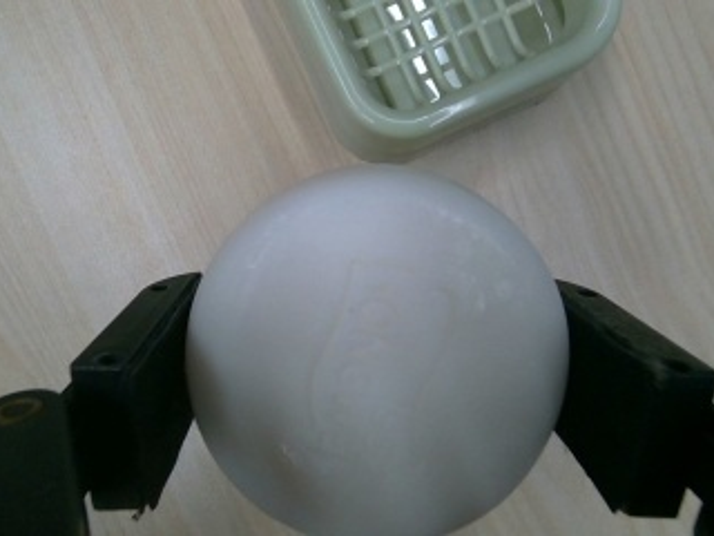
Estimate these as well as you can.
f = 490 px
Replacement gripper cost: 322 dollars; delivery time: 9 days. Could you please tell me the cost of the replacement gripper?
The replacement gripper costs 322 dollars.

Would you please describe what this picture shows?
A smooth, round, whitish object sits between two black gripper fingers above a light wood-grain surface, with part of a pale green plastic container with a grid in it nearby.

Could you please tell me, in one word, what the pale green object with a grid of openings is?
Basket

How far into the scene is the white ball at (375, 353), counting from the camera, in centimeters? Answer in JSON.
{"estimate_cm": 7.1}

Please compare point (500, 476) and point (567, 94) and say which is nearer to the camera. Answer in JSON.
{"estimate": "point (500, 476)"}

